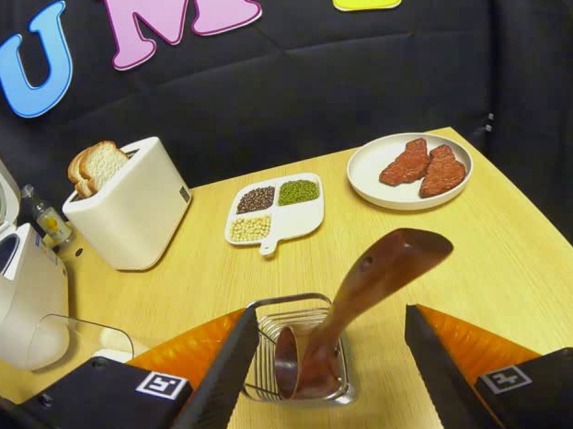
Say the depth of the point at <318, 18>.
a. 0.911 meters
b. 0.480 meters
b. 0.480 meters
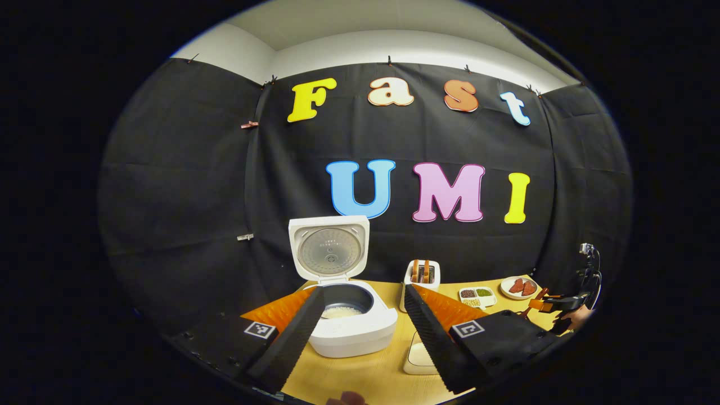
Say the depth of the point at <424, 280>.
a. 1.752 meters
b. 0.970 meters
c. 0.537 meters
c. 0.537 meters
